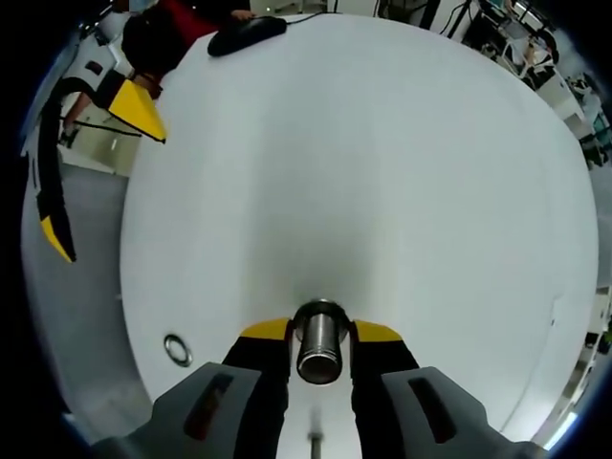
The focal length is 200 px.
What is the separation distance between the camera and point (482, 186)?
5.37 inches

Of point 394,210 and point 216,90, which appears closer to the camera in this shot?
point 394,210

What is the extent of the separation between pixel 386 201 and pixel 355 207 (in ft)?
0.080

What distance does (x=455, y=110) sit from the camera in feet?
0.477

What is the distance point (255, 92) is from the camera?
0.512 feet

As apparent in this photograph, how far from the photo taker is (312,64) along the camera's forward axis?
0.157 m

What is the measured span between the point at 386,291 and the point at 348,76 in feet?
0.644

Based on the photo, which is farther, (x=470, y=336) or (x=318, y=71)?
(x=318, y=71)

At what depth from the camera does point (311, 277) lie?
5.39 inches

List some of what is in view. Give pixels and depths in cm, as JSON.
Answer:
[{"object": "large bolt", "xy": [320, 347], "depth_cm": 7.7}]

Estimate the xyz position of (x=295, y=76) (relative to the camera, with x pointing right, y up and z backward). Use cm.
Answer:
(-1.7, 15.7, -15.6)

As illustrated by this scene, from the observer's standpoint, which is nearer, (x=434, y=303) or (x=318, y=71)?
(x=434, y=303)

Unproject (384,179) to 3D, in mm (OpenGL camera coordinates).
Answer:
(54, 41, -141)

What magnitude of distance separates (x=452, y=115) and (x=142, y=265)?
34.5cm

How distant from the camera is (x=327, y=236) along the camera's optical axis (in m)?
0.139

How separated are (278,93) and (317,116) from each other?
0.161ft

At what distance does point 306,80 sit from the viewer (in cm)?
15.5

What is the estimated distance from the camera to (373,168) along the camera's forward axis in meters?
0.143
